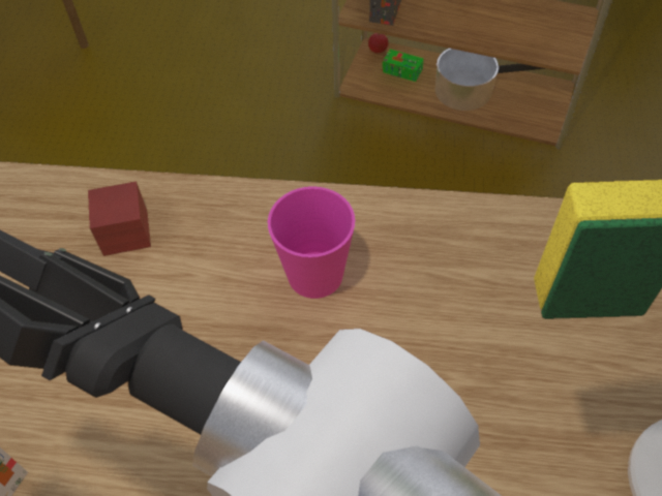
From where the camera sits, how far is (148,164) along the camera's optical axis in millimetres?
2085

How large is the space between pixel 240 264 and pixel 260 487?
518 millimetres

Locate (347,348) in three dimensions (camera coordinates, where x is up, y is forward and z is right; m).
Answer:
(-0.052, 0.390, 0.008)

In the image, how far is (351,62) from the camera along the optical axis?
2.30 m

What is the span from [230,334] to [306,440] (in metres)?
0.46

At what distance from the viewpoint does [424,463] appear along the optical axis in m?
0.35

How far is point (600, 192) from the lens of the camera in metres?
0.46

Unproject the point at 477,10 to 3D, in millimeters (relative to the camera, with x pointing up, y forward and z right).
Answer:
(632, 2003, 389)

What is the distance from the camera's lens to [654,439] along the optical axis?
2.331 feet

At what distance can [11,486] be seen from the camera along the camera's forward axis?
2.299 feet

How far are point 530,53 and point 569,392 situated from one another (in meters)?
1.34

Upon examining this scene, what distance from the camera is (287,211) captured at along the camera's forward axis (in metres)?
0.79

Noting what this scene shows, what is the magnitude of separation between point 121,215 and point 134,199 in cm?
2.4

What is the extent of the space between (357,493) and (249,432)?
60mm

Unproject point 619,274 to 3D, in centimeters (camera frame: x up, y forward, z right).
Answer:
(-1.7, 48.6, 18.6)

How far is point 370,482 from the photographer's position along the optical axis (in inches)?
13.57

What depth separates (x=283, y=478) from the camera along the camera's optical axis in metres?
0.34
